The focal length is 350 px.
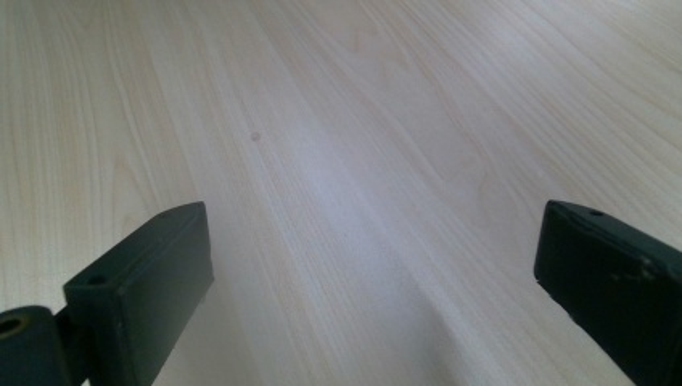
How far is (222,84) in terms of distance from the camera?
0.759 ft

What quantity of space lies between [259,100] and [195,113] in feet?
0.135

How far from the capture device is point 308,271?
168 mm

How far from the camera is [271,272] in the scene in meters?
0.169

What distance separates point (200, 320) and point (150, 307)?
0.340 ft

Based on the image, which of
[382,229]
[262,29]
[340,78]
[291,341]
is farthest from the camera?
[262,29]

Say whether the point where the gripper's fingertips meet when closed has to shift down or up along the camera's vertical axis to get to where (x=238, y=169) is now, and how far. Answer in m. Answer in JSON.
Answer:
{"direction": "up", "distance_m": 0.020}

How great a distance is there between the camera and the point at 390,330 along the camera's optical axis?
0.153 meters

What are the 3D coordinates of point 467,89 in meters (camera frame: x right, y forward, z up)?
(0.079, 0.216, 0.064)

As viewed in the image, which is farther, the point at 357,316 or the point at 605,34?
the point at 605,34

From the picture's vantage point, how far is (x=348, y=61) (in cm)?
23.4

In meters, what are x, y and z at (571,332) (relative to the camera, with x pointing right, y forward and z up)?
(0.099, 0.148, -0.060)

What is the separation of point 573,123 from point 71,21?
367mm

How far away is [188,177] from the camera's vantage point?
0.198 m

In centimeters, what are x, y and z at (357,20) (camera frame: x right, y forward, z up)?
(1.3, 25.5, 12.6)

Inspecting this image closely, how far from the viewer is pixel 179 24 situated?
26.5 cm

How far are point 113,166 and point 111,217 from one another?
0.114 feet

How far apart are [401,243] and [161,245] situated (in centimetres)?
12.2

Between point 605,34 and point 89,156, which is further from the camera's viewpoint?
point 605,34

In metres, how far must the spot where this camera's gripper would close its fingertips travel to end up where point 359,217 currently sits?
0.068

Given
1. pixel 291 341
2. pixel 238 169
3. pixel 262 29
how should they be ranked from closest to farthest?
pixel 291 341 → pixel 238 169 → pixel 262 29

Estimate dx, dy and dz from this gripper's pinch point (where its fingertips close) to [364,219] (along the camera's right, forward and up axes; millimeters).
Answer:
(3, 67, -7)

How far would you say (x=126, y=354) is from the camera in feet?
0.200

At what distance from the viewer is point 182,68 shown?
24.2 cm

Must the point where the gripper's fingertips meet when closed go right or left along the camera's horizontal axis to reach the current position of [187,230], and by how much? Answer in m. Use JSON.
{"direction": "left", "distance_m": 0.044}

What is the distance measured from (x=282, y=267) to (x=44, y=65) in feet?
0.787
